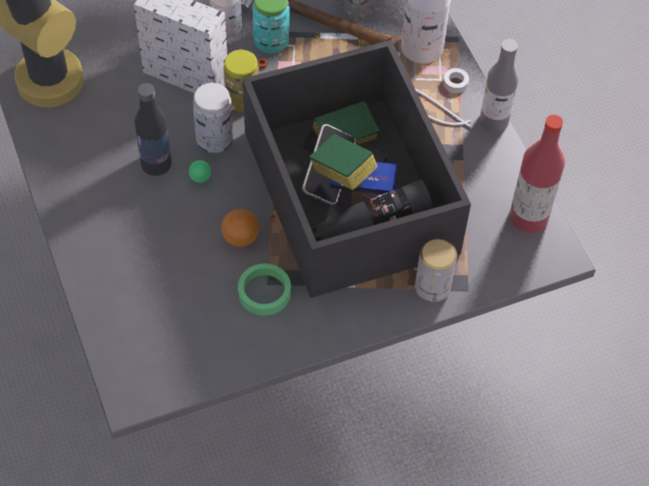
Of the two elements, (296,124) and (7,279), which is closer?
(296,124)

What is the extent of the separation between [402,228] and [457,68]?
51.3 cm

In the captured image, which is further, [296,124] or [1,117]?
[1,117]

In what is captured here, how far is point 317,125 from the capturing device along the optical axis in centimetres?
270.4

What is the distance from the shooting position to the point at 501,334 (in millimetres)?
3338

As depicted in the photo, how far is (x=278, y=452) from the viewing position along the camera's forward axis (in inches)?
124.51

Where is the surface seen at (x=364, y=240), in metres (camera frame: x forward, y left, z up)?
(2.453, -0.071, 0.004)

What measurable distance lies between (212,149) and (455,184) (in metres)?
0.510

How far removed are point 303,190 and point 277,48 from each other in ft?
1.244

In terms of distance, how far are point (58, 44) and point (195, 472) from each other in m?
1.037

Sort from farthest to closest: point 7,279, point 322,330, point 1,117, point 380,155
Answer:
point 1,117 → point 7,279 → point 380,155 → point 322,330

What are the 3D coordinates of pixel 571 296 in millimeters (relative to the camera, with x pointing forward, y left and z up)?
(3398, -604, -132)

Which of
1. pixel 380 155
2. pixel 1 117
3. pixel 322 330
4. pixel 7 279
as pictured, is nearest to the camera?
pixel 322 330

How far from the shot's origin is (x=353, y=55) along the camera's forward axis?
2.650 m

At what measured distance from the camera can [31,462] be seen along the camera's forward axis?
3136 millimetres

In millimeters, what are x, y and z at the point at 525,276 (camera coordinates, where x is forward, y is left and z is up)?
(2595, -375, -63)

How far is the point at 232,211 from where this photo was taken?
2658 mm

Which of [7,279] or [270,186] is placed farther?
[7,279]

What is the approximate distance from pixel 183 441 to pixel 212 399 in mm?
754

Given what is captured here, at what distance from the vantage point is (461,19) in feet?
12.684

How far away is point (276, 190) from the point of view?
8.515 ft

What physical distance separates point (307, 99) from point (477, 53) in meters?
1.202

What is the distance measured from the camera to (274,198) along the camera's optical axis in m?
2.636
